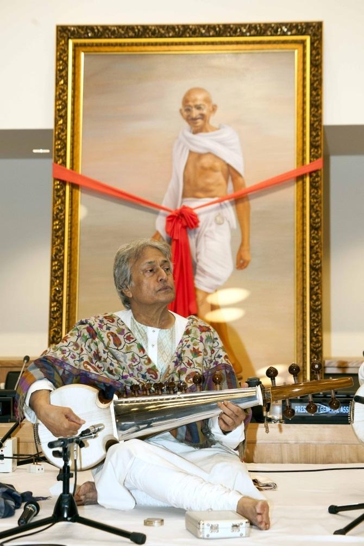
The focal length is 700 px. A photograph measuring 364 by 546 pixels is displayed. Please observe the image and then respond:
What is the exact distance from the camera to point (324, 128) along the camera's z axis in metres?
4.70

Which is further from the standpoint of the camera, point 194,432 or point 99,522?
point 194,432

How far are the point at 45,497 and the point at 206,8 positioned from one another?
11.2 ft

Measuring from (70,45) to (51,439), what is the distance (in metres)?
3.05

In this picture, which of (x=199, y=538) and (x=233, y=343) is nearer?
(x=199, y=538)

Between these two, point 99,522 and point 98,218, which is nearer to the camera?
point 99,522

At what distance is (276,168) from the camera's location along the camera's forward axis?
14.9 feet

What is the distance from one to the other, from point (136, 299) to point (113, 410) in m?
0.57

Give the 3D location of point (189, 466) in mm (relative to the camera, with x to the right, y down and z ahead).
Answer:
(28, 698, 2520)

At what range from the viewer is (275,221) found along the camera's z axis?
4.52 m

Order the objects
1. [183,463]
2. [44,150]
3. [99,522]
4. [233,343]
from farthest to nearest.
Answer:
[44,150] → [233,343] → [183,463] → [99,522]

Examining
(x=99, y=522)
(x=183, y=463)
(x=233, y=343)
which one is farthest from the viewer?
(x=233, y=343)

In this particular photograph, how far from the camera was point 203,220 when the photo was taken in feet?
15.0

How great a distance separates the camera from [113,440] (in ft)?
8.48

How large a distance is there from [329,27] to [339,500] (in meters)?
3.23

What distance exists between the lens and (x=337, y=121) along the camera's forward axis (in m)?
4.63

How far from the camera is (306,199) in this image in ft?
14.7

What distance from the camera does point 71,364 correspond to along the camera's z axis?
9.06 feet

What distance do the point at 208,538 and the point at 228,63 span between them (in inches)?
132

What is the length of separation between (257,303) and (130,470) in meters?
2.21

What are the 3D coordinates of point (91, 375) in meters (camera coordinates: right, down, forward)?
(-0.36, 0.40, 2.75)

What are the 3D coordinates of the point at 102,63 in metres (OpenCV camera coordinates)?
(-0.54, -1.42, 4.74)

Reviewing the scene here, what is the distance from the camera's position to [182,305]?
14.7 feet
